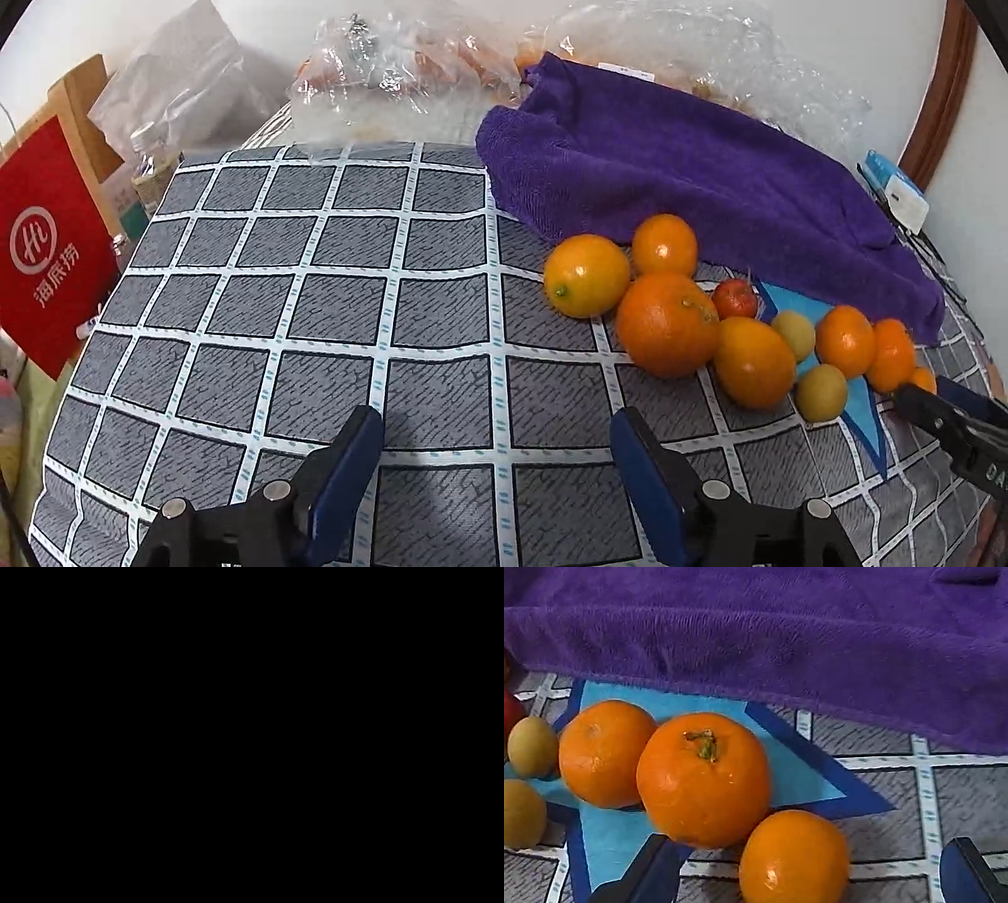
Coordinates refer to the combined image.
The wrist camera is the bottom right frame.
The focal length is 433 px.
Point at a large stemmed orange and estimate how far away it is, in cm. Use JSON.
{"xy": [703, 789], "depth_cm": 11.9}
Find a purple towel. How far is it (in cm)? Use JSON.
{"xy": [786, 589], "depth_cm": 21.2}
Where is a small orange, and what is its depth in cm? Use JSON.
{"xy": [795, 867], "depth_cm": 10.8}
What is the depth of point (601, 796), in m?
0.14
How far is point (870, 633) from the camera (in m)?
0.14
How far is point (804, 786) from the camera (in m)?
0.15
